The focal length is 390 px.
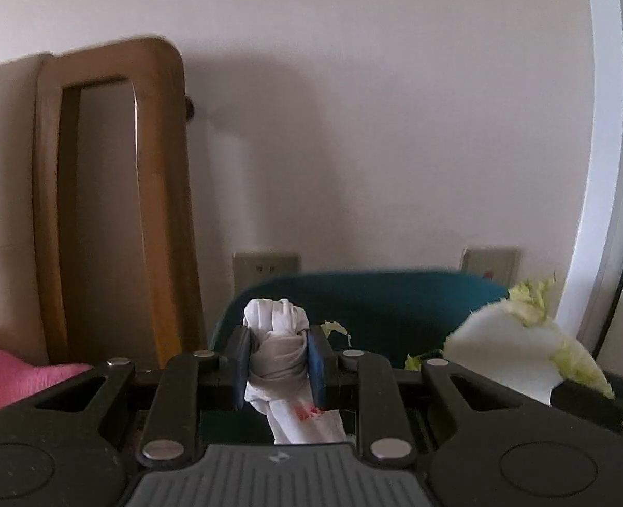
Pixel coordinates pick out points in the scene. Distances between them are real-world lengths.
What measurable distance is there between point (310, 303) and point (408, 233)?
0.601 feet

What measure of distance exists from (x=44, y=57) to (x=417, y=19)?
0.40 m

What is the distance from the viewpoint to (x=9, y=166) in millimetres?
303

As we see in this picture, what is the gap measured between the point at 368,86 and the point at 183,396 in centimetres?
37.6

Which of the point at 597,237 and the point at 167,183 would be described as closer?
the point at 167,183

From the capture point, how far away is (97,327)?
1.353 feet

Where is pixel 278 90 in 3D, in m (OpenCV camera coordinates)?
(-0.032, -0.171, 0.377)

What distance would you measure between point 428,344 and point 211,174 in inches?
11.40

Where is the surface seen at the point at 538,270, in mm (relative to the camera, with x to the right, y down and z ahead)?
(315, 24, 465)

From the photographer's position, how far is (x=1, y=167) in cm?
30.0

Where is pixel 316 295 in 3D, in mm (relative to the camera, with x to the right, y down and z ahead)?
(4, 34, 314)

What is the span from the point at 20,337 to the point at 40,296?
2.37 inches

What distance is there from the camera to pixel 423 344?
33.4cm

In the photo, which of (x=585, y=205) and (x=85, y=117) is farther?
(x=585, y=205)

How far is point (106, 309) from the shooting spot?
404mm

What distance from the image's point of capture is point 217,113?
0.39 meters

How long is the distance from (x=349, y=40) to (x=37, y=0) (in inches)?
15.39

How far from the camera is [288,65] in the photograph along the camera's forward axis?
1.202 ft

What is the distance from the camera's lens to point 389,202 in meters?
0.43

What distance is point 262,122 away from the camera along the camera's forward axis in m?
0.39

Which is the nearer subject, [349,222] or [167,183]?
[167,183]
